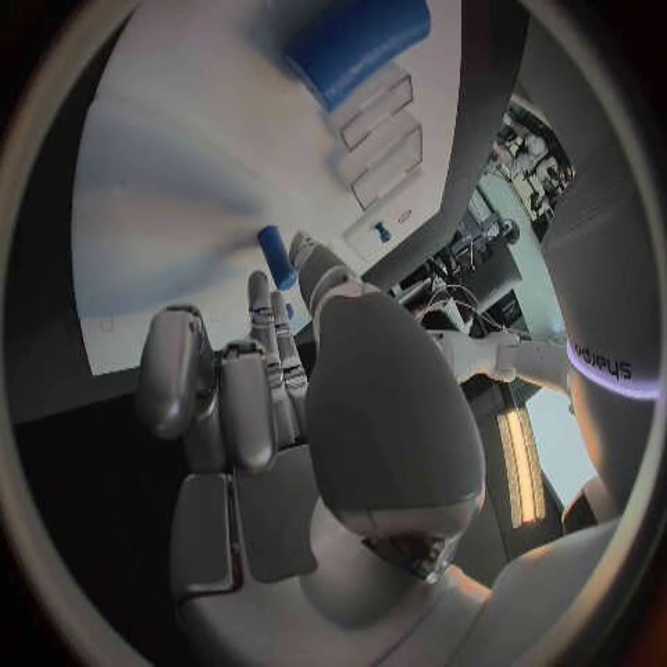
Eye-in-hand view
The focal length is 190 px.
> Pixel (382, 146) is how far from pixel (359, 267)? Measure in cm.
21.6 cm
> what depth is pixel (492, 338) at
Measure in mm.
406 mm
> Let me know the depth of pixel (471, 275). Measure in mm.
1207 mm
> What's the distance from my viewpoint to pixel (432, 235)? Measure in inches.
16.4 in
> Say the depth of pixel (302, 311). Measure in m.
0.347 m
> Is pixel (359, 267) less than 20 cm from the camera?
no
